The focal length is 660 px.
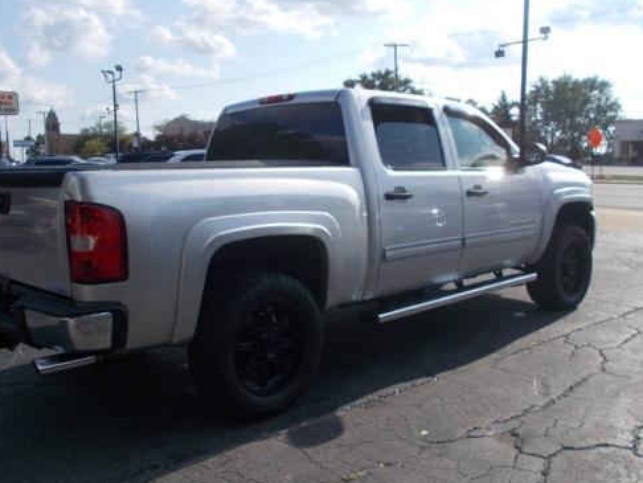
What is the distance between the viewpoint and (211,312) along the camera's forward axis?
360 centimetres

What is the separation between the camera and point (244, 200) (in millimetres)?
3625

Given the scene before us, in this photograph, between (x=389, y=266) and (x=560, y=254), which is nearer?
(x=389, y=266)

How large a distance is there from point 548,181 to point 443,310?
161cm

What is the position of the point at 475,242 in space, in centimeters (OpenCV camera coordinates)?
(124, 1, 538)

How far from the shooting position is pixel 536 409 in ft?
13.8

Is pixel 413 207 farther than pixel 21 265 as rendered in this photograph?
Yes

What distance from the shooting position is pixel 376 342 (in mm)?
5630

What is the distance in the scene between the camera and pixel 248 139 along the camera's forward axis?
5.32 m

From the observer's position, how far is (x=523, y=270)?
6470 millimetres

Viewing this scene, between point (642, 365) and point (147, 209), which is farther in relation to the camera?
point (642, 365)

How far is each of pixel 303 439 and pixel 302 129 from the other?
7.38 feet

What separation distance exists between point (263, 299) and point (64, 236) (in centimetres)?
115

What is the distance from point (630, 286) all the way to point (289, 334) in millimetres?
5489

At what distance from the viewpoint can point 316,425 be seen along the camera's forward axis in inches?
154

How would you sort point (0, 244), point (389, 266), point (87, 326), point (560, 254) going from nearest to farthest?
point (87, 326) → point (0, 244) → point (389, 266) → point (560, 254)

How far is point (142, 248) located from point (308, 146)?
1918mm

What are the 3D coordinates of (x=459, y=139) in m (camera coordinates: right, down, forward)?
(1.14, -0.85, 5.49)

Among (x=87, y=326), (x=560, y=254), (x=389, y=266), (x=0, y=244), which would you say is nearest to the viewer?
(x=87, y=326)

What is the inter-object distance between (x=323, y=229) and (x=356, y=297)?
0.71 meters

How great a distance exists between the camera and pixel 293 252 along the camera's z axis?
4.13 meters

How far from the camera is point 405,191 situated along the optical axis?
15.3ft

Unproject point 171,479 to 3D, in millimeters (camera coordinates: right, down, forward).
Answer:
(-741, 1174, 3237)
